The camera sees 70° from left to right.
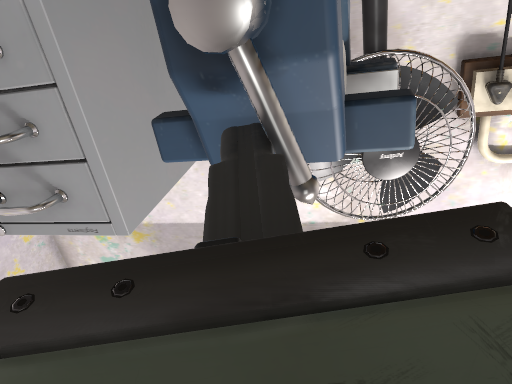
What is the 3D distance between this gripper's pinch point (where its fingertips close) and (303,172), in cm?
3.1

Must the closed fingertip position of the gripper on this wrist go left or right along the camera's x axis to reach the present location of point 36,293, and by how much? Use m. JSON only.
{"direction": "left", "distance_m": 0.041}

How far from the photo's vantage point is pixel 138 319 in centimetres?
6.6

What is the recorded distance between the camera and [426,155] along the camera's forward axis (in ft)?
1.898

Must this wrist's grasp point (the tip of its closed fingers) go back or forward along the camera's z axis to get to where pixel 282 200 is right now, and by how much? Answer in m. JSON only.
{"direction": "back", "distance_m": 0.054}

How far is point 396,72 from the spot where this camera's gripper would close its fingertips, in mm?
142

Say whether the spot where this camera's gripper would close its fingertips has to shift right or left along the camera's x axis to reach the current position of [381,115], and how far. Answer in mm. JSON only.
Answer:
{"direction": "right", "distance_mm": 65}

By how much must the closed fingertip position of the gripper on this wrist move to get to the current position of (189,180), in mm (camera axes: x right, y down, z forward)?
(-168, -9, 788)

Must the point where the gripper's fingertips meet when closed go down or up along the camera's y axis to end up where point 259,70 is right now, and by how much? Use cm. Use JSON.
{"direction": "up", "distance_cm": 2.3}

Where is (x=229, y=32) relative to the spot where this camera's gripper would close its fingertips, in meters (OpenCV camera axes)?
(-0.005, -0.031, -0.044)

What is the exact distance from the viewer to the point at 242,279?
0.070m

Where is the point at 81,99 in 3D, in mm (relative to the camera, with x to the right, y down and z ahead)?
(-206, -109, 435)

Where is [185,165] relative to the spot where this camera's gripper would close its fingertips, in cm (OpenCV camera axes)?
(-12.8, -2.9, 52.7)

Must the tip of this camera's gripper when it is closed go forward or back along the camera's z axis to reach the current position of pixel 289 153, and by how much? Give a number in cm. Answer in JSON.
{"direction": "back", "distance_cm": 2.1}

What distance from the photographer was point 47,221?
0.542 metres

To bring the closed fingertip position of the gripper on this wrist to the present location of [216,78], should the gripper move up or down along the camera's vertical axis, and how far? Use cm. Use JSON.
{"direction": "up", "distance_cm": 2.9}

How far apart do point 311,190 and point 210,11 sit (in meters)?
0.074

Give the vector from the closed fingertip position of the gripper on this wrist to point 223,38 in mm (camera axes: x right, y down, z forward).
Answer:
(-7, -29, -43)
